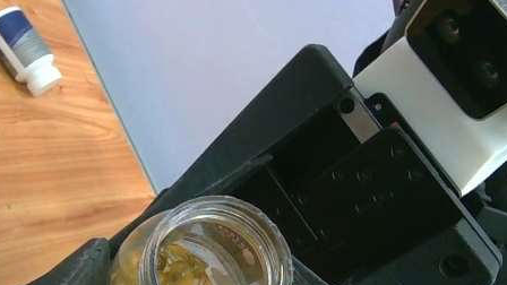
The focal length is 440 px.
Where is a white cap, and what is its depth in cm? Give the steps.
Location: (44, 75)
Edge pixels: (29, 87), (57, 68)
Apparent size = √((57 − 29)² + (87 − 68)²) = 34 px
True size ≈ 3.8 cm
Depth = focal length × true size / apparent size = 440 × 3.8 / 34 = 49.2 cm
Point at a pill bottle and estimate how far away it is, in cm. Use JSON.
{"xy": [200, 283], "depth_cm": 12.3}
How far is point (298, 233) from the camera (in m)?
0.18
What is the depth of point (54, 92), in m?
0.56
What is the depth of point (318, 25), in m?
0.63
